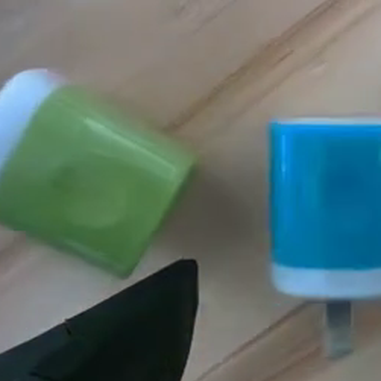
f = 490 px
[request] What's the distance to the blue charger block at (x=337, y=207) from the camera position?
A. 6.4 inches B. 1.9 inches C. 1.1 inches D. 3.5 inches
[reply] D. 3.5 inches
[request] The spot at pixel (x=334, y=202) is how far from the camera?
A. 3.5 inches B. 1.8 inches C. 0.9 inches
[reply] A. 3.5 inches
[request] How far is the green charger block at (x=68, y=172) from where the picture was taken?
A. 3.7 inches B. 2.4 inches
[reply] A. 3.7 inches
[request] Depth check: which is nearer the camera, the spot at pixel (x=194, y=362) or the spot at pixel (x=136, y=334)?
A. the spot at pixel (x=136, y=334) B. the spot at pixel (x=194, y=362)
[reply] A. the spot at pixel (x=136, y=334)
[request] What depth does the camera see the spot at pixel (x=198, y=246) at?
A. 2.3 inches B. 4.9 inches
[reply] B. 4.9 inches
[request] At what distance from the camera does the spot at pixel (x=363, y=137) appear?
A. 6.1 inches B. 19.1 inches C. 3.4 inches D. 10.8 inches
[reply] C. 3.4 inches
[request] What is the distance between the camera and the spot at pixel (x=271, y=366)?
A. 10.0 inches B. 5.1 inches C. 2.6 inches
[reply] B. 5.1 inches
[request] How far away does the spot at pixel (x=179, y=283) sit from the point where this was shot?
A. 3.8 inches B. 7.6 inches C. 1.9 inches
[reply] A. 3.8 inches
